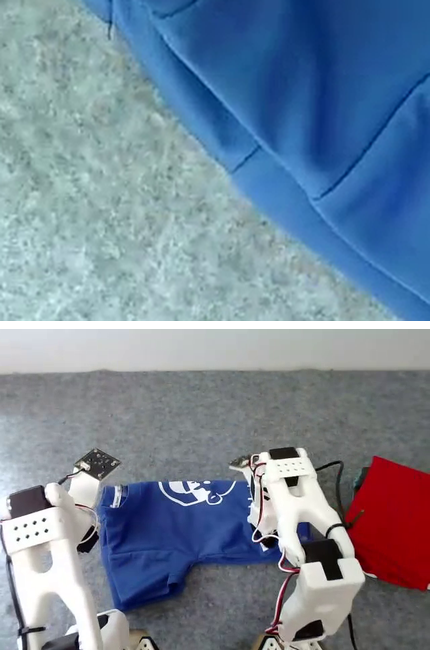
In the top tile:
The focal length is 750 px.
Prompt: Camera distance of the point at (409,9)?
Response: 18.2 centimetres.

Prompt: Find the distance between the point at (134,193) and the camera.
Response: 21.1 centimetres.

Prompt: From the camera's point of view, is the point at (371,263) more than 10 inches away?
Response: No.

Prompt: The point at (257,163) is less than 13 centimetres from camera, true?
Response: No.

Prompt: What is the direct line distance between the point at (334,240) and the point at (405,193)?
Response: 2.3 centimetres.

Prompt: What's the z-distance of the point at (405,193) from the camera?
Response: 19.0 centimetres.

